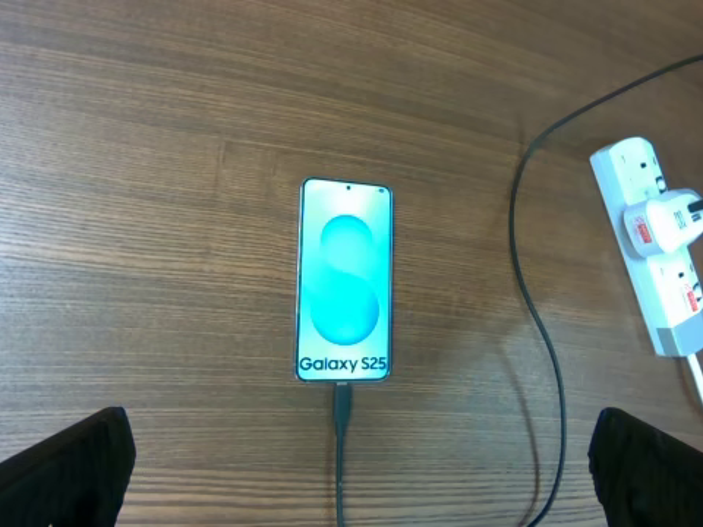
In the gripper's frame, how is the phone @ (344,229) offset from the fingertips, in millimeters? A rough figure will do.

Left 16 millimetres / down 58 millimetres / forward 254 millimetres.

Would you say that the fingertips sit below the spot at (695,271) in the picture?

Yes.

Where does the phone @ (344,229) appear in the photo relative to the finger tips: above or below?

Above.

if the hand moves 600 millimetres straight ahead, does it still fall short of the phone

No.

